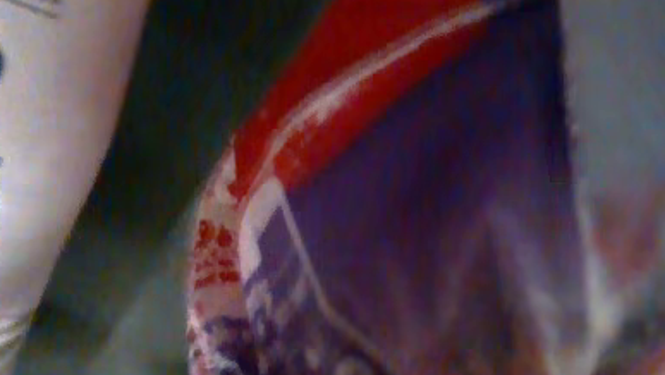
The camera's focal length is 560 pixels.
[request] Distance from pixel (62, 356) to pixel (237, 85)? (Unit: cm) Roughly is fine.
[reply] 5
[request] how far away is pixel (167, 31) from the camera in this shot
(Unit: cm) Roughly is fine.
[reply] 7
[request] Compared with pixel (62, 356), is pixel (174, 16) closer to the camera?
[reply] Yes
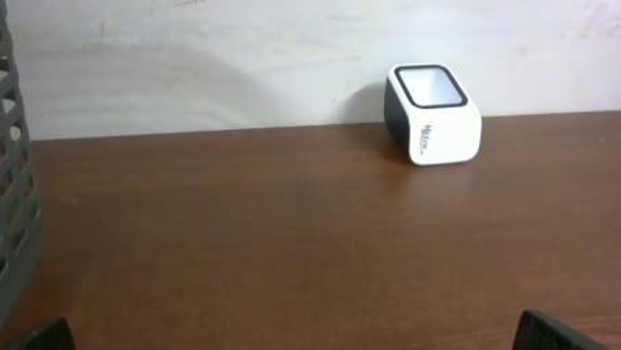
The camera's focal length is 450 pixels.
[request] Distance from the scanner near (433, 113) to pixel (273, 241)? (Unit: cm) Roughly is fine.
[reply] 24
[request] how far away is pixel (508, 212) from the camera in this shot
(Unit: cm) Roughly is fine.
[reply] 45
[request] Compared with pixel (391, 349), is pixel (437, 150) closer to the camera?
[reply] No
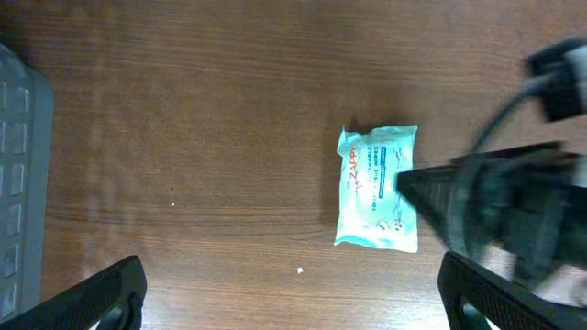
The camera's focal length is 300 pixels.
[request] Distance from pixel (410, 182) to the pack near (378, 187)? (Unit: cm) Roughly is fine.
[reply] 6
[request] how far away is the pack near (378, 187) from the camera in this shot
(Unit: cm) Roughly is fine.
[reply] 28
